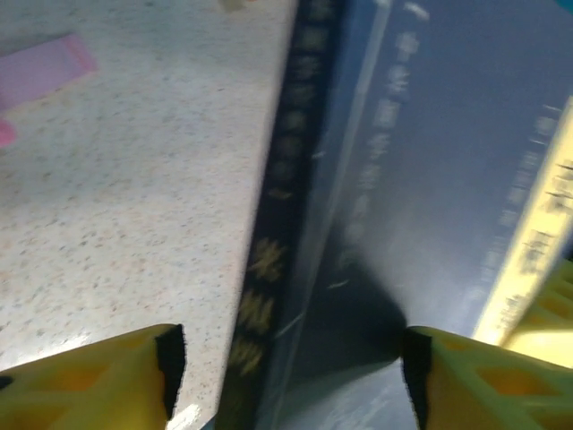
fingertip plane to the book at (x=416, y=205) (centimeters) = 0.7
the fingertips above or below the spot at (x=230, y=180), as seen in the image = below
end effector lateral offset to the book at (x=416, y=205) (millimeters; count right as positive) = 29
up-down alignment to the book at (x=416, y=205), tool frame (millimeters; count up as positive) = 37
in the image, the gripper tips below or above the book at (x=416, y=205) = below
